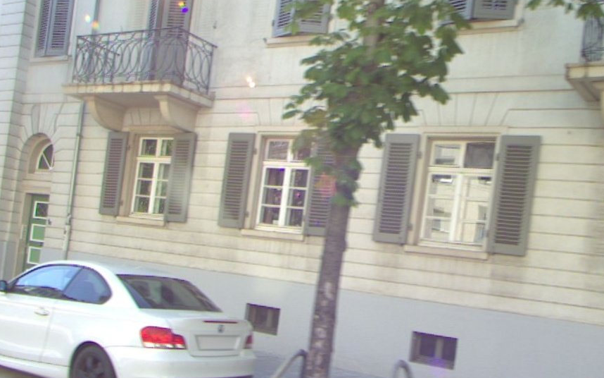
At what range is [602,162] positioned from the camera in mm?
9350

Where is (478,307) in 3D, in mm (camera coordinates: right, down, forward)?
(2606, 1660, 9962)

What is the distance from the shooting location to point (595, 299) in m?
9.08

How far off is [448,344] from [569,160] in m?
3.12

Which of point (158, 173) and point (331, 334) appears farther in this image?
point (158, 173)

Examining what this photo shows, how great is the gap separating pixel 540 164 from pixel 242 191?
211 inches

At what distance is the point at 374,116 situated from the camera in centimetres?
611

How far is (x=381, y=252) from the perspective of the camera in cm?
1104

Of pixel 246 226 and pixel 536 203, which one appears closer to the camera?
pixel 536 203

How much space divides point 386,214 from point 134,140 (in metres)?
6.19

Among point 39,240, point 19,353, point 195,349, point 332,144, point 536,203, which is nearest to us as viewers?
point 332,144

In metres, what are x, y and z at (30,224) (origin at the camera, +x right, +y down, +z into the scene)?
(-6.39, 0.85, 16.98)

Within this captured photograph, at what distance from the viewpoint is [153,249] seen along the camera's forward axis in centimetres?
1396

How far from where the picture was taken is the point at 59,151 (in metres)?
16.0

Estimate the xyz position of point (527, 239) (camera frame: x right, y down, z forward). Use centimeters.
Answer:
(321, 68, 969)

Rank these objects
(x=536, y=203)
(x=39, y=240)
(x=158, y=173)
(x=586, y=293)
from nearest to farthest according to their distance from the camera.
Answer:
(x=586, y=293) → (x=536, y=203) → (x=158, y=173) → (x=39, y=240)

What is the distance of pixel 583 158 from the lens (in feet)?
31.2

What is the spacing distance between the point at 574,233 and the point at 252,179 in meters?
5.81

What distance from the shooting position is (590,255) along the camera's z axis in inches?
363

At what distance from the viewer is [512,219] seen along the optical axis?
985cm

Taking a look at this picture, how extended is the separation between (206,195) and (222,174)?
1.65 feet

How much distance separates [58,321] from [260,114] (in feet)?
21.4

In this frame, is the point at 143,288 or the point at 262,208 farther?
the point at 262,208
